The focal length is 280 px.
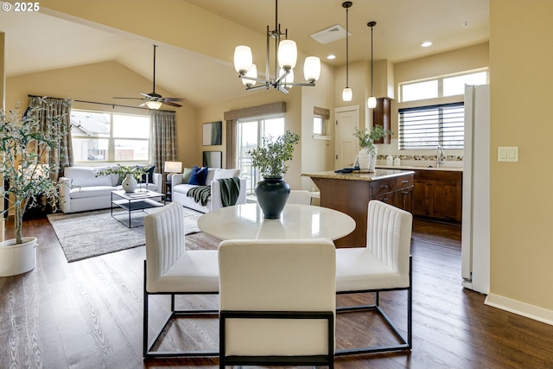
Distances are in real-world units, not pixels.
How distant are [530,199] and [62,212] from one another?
6832 mm

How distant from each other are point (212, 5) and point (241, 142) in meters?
3.52

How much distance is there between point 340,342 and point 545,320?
1459 mm

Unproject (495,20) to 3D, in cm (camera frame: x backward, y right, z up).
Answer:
(-203, 161, 121)

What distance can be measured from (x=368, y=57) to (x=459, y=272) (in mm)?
4176

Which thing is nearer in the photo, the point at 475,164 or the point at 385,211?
the point at 385,211

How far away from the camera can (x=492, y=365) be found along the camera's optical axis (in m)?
1.50

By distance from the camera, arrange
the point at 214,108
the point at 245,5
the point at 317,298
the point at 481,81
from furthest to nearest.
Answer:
the point at 214,108
the point at 481,81
the point at 245,5
the point at 317,298

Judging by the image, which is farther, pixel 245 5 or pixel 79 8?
pixel 245 5

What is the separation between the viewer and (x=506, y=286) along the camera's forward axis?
2.06 m

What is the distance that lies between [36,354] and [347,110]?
549 centimetres

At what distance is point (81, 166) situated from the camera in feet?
20.4

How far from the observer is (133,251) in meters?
3.31

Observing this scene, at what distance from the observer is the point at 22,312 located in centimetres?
202

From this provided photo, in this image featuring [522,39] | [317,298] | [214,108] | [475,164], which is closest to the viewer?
[317,298]

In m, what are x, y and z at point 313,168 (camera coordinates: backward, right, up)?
(-5.36, 0.72, 0.30)

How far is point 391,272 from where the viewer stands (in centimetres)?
158

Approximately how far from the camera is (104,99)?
21.1 feet

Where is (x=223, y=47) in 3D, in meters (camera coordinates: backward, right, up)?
(-3.78, -0.73, 1.89)

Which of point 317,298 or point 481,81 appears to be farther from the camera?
point 481,81

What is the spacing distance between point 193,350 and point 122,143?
6.55 m

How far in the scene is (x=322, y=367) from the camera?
156cm

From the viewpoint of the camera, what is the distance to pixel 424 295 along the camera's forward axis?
7.44ft
